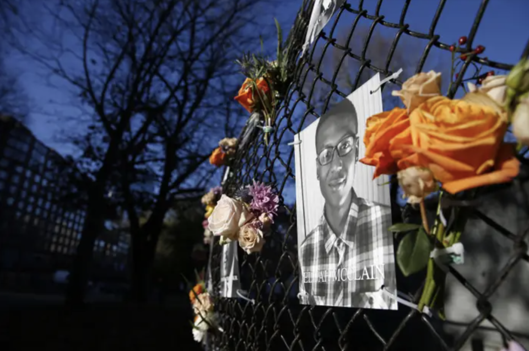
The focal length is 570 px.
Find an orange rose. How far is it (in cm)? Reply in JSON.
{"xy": [457, 144], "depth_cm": 46.8}
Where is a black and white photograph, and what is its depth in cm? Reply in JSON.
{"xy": [343, 211], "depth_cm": 66.3}
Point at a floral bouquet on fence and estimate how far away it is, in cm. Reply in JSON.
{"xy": [264, 84], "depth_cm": 103.4}
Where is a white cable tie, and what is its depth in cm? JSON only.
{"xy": [405, 301], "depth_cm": 53.4}
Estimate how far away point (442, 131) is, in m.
0.48
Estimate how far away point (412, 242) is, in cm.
51.3
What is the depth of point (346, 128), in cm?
67.4
